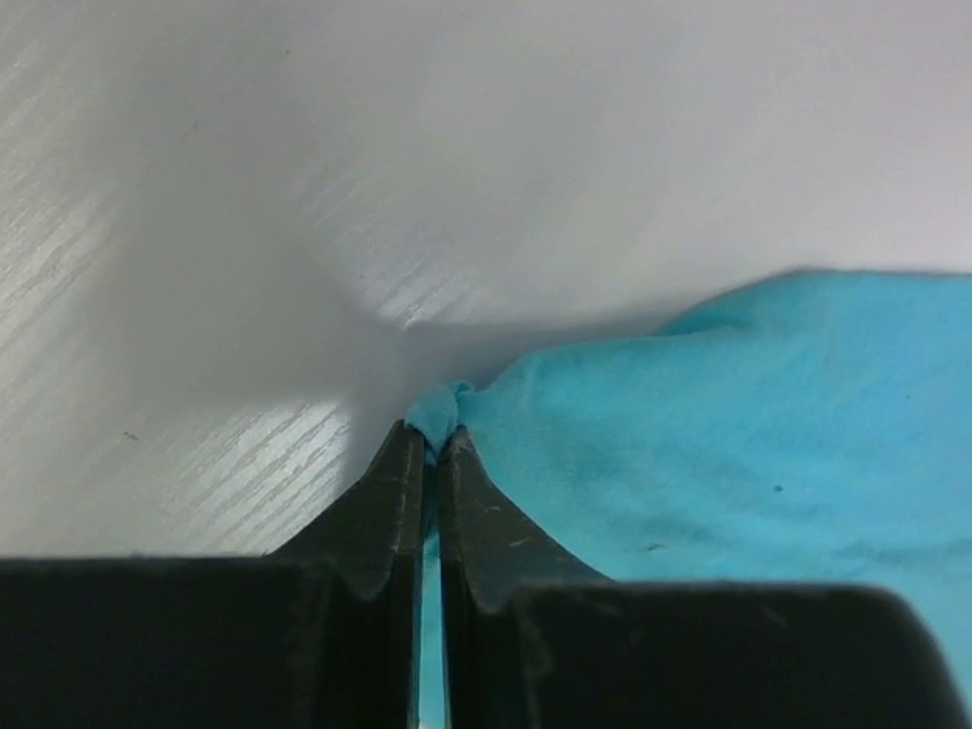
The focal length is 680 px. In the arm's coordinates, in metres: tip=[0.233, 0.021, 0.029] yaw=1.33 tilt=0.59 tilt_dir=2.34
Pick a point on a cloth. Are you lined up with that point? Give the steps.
Cloth: pixel (823, 436)
Spot straight below the gripper: (404, 409)
Gap right in the image ≈ 0.138 m
Gap up in the image ≈ -0.030 m
Image right, in the arm's axes = (cos(yaw), sin(yaw)) = (cos(1.33), sin(1.33)) = (0.238, 0.971)
Image up, in the arm's axes = (-sin(yaw), cos(yaw)) = (-0.971, 0.238)
Move = gap right * image right + gap up * image up = 0.138 * (0.238, 0.971) + (-0.030) * (-0.971, 0.238) = (0.062, 0.127) m
New position = tip + move = (0.233, 0.021) + (0.062, 0.127) = (0.295, 0.148) m
Length of the move = sqrt(0.062^2 + 0.127^2) = 0.141 m
Lined up (within 0.02 m)? 0.141 >= 0.02, so no
